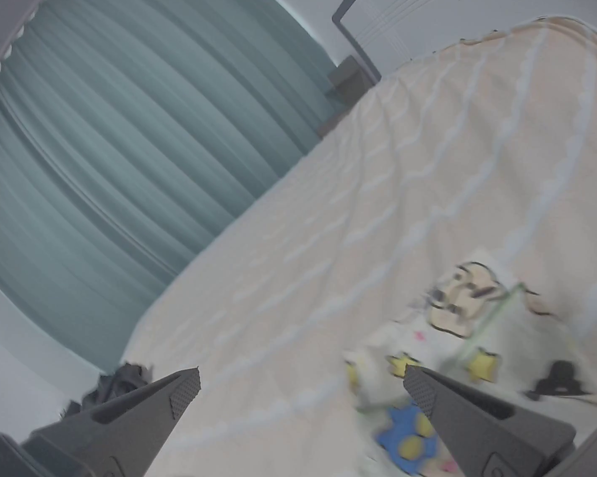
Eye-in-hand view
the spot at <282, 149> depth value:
130.2 cm.
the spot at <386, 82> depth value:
46.9 cm.
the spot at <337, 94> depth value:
126.3 cm.
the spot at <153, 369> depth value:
44.8 cm.
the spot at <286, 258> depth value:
36.9 cm.
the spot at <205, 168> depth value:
122.5 cm.
